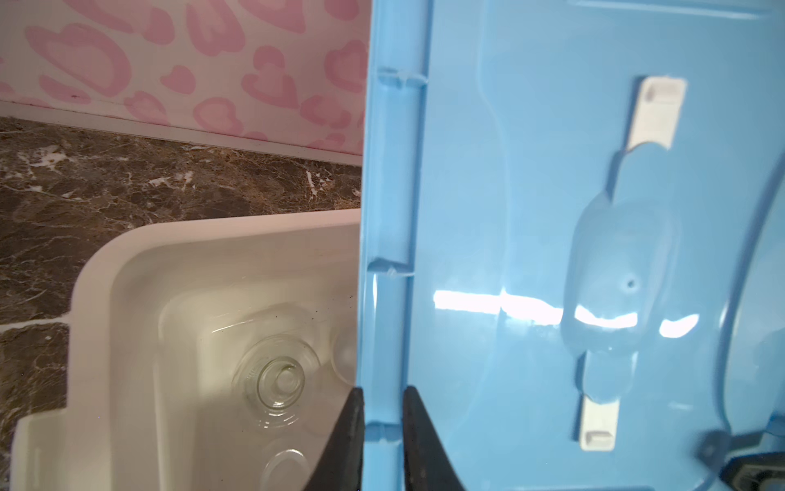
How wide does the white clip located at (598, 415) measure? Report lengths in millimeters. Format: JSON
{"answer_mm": 17}
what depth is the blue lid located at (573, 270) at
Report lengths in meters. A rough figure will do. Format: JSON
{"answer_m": 0.12}
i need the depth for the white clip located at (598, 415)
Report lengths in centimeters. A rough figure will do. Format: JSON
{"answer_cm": 13}
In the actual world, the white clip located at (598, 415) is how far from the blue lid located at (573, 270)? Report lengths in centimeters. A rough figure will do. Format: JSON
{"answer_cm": 7}
